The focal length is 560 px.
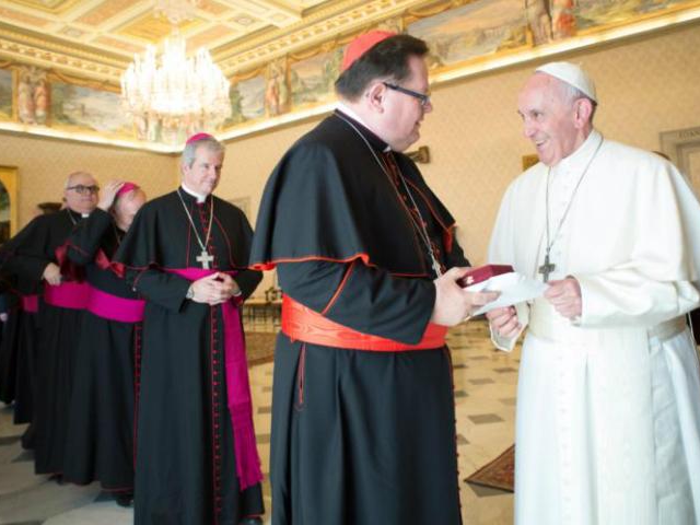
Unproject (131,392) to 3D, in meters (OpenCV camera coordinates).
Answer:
(-1.36, 0.81, 3.42)

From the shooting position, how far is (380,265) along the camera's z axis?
1678 mm

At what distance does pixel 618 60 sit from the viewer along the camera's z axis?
8876 mm

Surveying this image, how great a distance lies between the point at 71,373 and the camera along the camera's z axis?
379cm

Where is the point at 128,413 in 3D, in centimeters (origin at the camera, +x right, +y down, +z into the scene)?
(-138, 94, 342)

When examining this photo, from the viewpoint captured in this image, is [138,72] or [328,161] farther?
[138,72]

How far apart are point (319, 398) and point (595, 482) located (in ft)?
3.34

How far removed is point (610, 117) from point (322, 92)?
5975 millimetres

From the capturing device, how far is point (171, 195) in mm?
3163

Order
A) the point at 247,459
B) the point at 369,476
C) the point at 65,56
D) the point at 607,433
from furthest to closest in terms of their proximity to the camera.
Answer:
1. the point at 65,56
2. the point at 247,459
3. the point at 607,433
4. the point at 369,476

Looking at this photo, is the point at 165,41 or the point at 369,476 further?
the point at 165,41

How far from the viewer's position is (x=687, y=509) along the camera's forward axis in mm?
1875

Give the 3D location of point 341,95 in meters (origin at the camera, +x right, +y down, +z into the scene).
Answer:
(-0.03, -0.56, 1.86)

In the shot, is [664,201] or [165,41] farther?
[165,41]

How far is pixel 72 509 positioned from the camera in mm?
3263

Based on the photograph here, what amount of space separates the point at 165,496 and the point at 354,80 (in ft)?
7.42

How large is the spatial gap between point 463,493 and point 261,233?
239cm

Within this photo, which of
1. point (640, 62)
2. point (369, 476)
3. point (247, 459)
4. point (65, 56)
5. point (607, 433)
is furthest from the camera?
point (65, 56)

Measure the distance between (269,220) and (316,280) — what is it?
280 mm

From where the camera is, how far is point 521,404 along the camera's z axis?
2128mm

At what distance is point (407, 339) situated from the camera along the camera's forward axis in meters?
1.54

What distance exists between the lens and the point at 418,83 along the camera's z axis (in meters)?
1.77

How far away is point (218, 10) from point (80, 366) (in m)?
9.23
